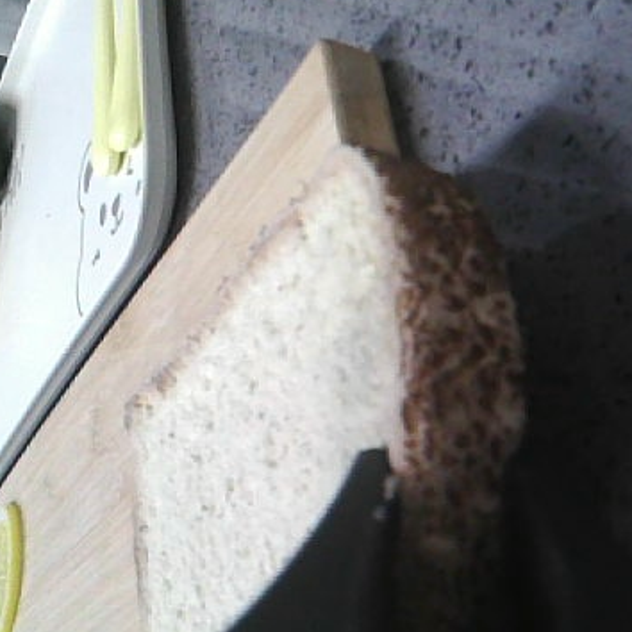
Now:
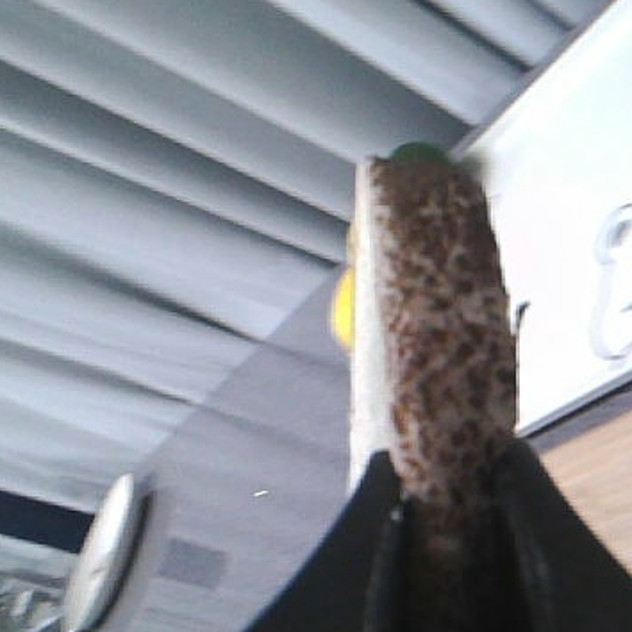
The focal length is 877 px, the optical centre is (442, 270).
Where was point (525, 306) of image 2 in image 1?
[43, 268]
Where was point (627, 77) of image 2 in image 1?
out of view
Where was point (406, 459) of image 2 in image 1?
moved
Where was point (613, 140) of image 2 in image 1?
[85, 65]
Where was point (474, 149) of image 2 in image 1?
[2, 92]
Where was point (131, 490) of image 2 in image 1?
out of view
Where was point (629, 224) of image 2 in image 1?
[94, 162]
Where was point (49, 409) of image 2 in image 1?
out of view
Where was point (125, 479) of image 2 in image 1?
out of view
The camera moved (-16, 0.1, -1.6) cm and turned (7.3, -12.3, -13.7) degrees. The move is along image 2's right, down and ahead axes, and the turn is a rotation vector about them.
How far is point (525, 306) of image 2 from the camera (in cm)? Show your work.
In image 1: (43, 268)
Lens distortion: small
With the camera's turn undone = (43, 268) rotated by (-7.3, 12.3, 13.7) degrees = (249, 309)
Parallax in x = 249 − 525 = -276 px
Pixels from centre = 249 − 442 = -193 px
Depth = (focal length × move right − pixels from centre × move ahead) / parallax = (877 × (-16) − (-193) × (-1.6)) / (-276) = (-14032 − 308.8) / (-276) = -14340.8 / (-276) = 52.0 cm
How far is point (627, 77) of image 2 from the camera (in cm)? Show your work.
In image 1: out of view, so can't triangulate
Depth ≈ 53.0 cm
